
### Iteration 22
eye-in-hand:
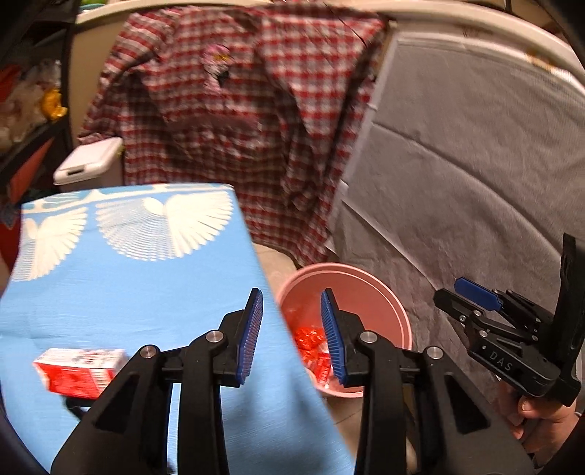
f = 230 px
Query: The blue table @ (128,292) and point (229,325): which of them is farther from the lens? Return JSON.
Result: {"answer": "blue table @ (128,292)"}
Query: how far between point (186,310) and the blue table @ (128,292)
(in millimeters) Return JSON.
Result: {"answer_mm": 90}

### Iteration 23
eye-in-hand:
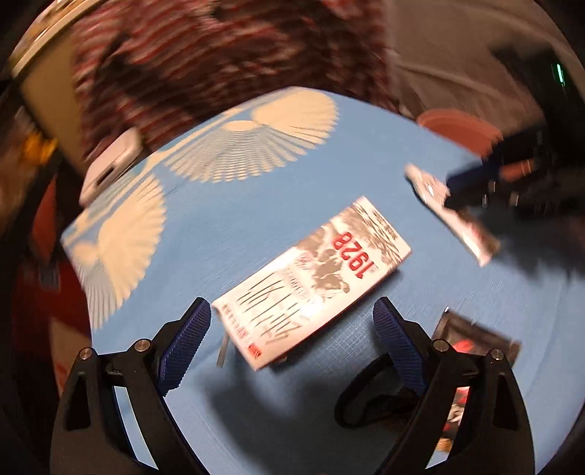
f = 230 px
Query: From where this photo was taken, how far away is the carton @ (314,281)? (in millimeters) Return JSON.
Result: {"answer_mm": 125}
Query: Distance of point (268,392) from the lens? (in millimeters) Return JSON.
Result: {"answer_mm": 127}
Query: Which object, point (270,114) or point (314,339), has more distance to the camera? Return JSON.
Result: {"answer": "point (270,114)"}

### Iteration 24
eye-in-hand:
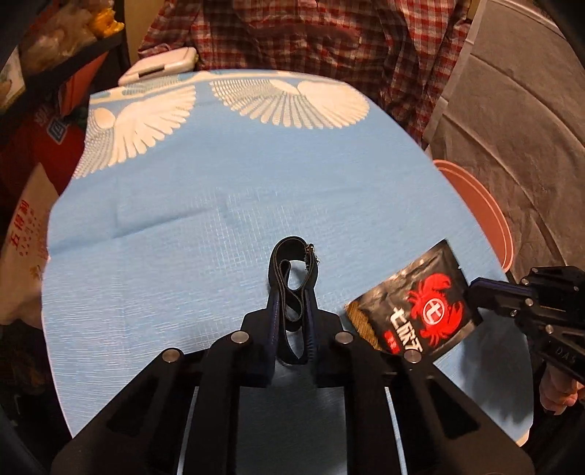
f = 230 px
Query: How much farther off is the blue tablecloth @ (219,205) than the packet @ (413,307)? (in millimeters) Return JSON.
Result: {"answer_mm": 56}
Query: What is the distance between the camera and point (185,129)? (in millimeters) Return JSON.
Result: {"answer_mm": 232}
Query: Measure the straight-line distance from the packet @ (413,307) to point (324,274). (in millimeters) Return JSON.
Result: {"answer_mm": 68}
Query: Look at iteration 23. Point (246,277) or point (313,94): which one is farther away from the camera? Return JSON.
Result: {"answer": "point (313,94)"}
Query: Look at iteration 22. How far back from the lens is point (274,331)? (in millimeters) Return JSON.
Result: {"answer_mm": 246}
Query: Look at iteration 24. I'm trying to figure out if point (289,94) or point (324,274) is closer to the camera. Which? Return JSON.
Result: {"answer": "point (324,274)"}
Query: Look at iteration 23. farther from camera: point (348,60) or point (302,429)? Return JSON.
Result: {"answer": "point (348,60)"}
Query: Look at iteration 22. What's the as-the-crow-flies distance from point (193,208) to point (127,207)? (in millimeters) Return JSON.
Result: {"answer_mm": 131}
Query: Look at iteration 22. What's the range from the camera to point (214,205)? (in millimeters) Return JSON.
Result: {"answer_mm": 401}
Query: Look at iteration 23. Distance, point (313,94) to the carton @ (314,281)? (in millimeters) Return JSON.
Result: {"answer_mm": 342}
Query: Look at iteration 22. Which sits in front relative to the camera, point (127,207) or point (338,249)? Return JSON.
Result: {"answer": "point (127,207)"}
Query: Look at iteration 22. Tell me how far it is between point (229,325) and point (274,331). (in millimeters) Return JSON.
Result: {"answer_mm": 176}
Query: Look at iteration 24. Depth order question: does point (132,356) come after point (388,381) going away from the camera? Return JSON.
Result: {"answer": true}
